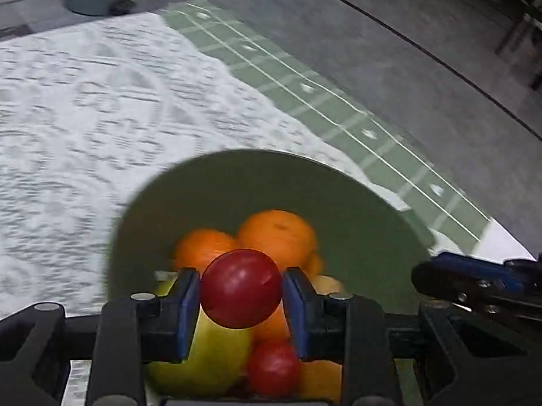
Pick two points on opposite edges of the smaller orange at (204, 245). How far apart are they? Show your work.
True size ≈ 3.9 cm
Opposite edges: (173, 268), (223, 233)
Size in pixels = √((223 − 173)² + (268 − 233)²) = 61 px
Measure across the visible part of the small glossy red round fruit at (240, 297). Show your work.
True size ≈ 2.8 cm
Opposite edges: (240, 249), (240, 328)
Size in pixels = 328 − 249 = 79 px
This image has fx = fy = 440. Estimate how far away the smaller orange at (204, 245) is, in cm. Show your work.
Distance = focal length × true size ÷ size in pixels = 440 × 3.9 ÷ 61 = 28.1 cm
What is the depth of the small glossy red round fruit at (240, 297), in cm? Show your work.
Distance = focal length × true size ÷ size in pixels = 440 × 2.8 ÷ 79 = 15.6 cm
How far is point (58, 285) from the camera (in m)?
0.266
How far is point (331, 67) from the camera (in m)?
1.554
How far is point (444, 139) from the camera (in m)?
1.415
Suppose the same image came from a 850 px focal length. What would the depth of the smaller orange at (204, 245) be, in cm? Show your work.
Distance = focal length × true size ÷ size in pixels = 850 × 3.9 ÷ 61 = 54.3 cm
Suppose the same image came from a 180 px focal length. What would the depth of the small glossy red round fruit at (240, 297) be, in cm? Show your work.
Distance = focal length × true size ÷ size in pixels = 180 × 2.8 ÷ 79 = 6.4 cm
